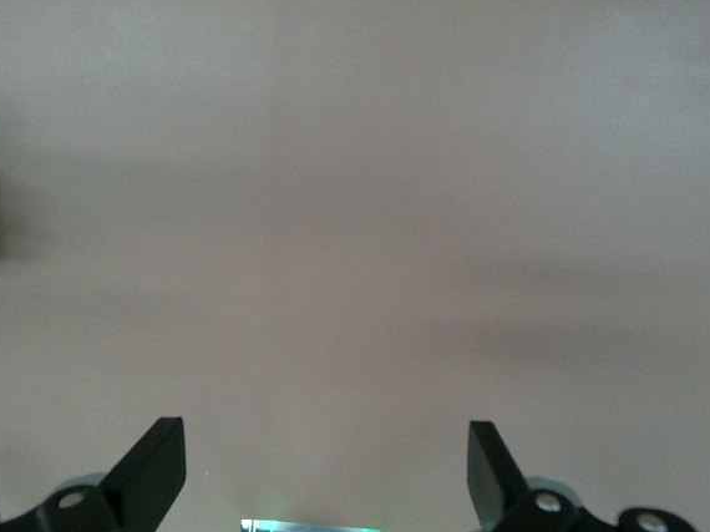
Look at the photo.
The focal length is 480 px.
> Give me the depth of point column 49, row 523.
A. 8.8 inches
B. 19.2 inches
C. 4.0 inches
C
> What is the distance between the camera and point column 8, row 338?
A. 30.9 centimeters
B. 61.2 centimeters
B
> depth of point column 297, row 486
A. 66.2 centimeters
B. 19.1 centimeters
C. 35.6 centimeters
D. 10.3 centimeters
A
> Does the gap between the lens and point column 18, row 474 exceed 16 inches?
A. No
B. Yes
B
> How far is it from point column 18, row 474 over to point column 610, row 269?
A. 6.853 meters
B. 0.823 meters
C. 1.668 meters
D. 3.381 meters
B
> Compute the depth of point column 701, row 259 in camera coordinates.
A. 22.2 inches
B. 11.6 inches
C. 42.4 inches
A
